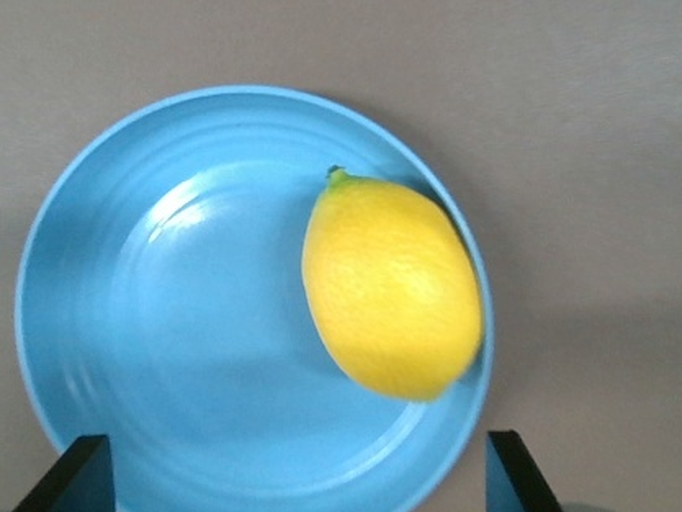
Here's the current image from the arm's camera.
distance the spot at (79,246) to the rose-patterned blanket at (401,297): not in the image
depth reading for the spot at (116,152): 23.8 cm
lemon visible: yep
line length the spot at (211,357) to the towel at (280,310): not visible
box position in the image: no box visible
depth of the blue plate at (161,339): 27.0 cm
